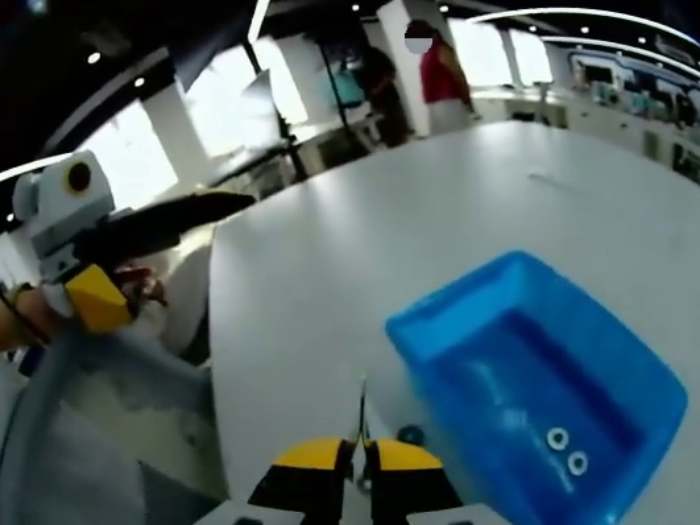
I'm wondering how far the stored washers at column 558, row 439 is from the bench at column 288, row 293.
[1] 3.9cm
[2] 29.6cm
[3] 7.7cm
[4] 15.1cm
2
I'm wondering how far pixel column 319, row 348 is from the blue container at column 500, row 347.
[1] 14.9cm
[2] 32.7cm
1
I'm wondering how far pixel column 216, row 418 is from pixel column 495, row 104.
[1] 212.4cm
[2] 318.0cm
2
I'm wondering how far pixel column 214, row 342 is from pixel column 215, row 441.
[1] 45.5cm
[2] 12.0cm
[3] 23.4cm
2
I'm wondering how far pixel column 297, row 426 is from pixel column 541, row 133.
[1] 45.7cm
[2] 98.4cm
2
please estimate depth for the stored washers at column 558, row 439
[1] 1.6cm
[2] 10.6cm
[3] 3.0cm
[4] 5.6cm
2
